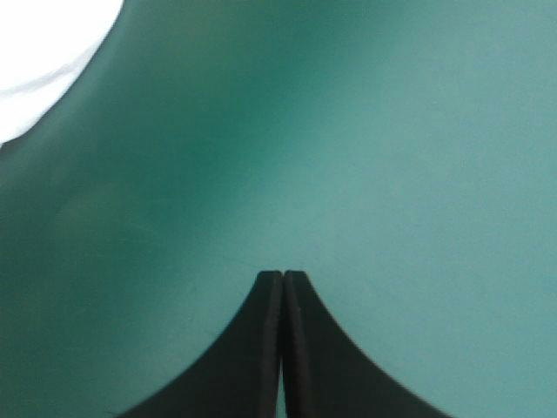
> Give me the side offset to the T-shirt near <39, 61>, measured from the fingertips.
Left by 19.1 cm
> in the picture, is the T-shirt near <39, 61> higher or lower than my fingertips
Higher
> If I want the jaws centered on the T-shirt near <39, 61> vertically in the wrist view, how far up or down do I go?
Up by 4.6 cm
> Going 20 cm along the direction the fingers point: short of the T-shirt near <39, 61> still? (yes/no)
Yes
